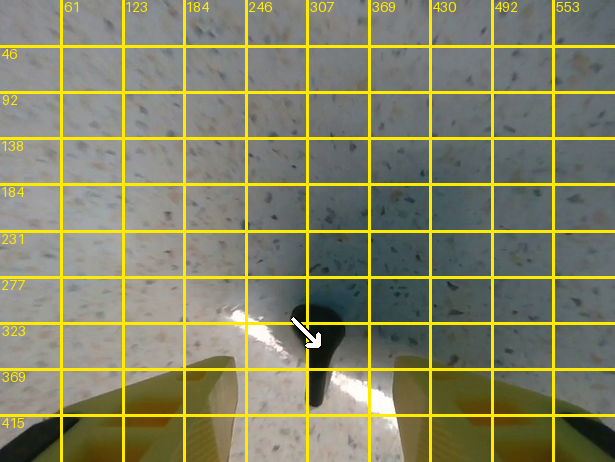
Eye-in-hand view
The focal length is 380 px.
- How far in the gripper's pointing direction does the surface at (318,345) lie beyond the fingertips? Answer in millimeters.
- 13 mm.
